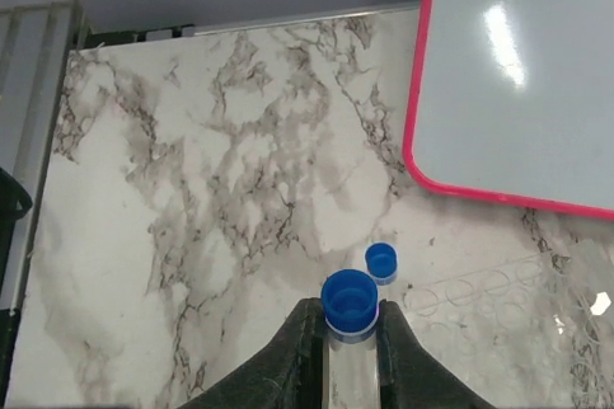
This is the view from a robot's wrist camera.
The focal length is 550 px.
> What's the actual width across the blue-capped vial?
0.013 meters
